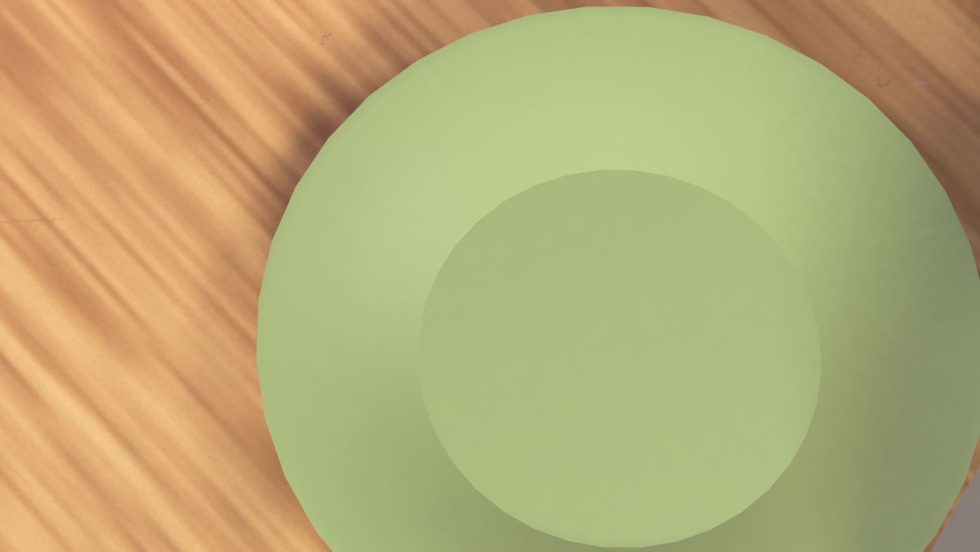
How much is the distance from the plate at (621, 304) to the surface at (976, 284)? Report lengths in mm.
~79 mm.
Find the distance between the surface at (176, 66) and the camera. Report lengths in mm.
~628 mm.
Give me the depth of the plate at (621, 304). Report lengths in mm.
~601 mm.
Tell me the distance between the camera and the surface at (390, 214). Report lengths in mm.
~602 mm.
Estimate the camera's range to the surface at (976, 284). Report lengths in mm.
~589 mm.
How far from the camera would you say the surface at (751, 264) is? Report lengths in mm.
~605 mm.
